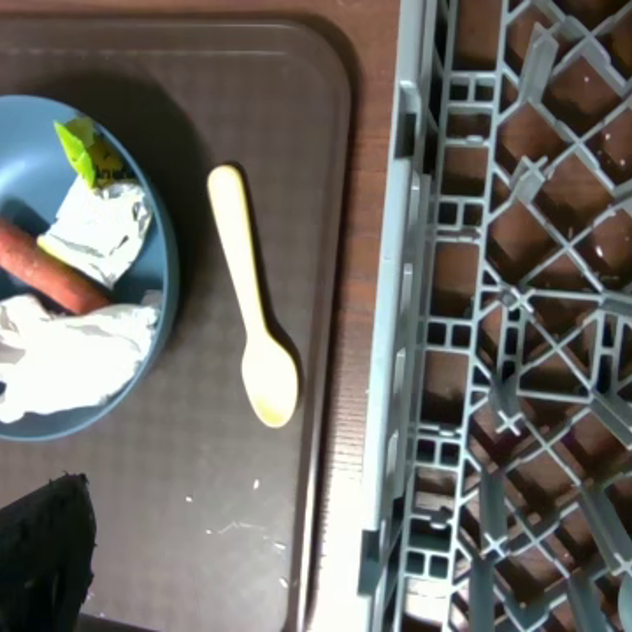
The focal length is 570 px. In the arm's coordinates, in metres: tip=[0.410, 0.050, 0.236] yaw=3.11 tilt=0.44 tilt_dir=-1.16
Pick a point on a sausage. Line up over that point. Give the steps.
Sausage: at (4, 243)
Going straight down, the gripper lands at: (439, 361)
Offset right in the picture: about -0.268 m
Offset up in the picture: about 0.068 m
Picture right, in the arm's axes = (cos(yaw), sin(yaw)) = (cos(3.11), sin(3.11)) = (-1.000, 0.032)
Picture up, in the arm's axes = (-sin(yaw), cos(yaw)) = (-0.032, -1.000)
Move = offset right * picture right + offset up * picture up = -0.268 * (-1.000, 0.032) + 0.068 * (-0.032, -1.000) = (0.266, -0.077) m
Goal = tip + move = (0.410, 0.050) + (0.266, -0.077) = (0.676, -0.027) m
Distance to move = sqrt(0.266^2 + (-0.077)^2) = 0.277 m
Lined up already (within 0.02 m)? 0.277 >= 0.02, so no
